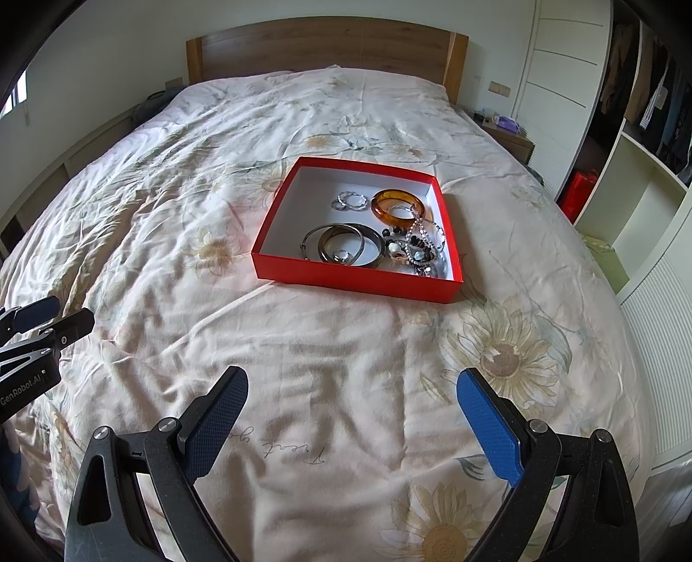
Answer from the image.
Prompt: Does the surface at (x=228, y=214) or the surface at (x=181, y=106) sit farther from the camera?
a: the surface at (x=181, y=106) b: the surface at (x=228, y=214)
Response: a: the surface at (x=181, y=106)

Prompt: Tell me if the surface at (x=267, y=476) is farther away than the surface at (x=325, y=145).
a: No b: Yes
Response: a: No

Prompt: Does the camera see the surface at (x=248, y=310) at a greater distance than the surface at (x=349, y=491)?
a: No b: Yes
Response: b: Yes

Prompt: the depth at the surface at (x=384, y=517)?
a: 0.229 metres b: 0.127 metres
Response: b: 0.127 metres

Prompt: What is the true 3D distance from the surface at (x=267, y=476) to the surface at (x=384, y=517)?
a: 0.041 metres b: 0.086 metres
Response: b: 0.086 metres

